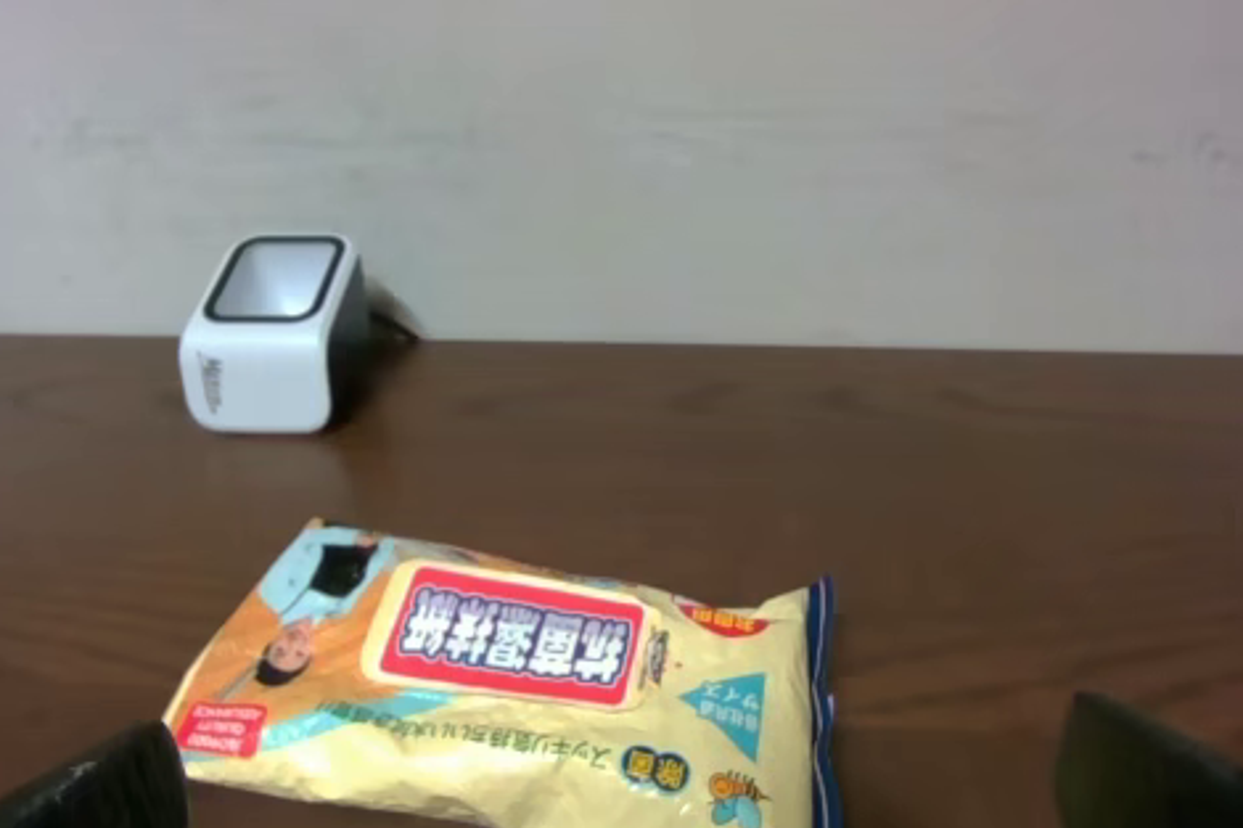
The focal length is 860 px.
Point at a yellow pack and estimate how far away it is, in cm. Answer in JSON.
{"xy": [432, 678], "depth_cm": 27.1}
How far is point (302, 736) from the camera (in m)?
0.258
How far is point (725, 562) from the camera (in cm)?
38.7
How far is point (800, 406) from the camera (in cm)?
51.2
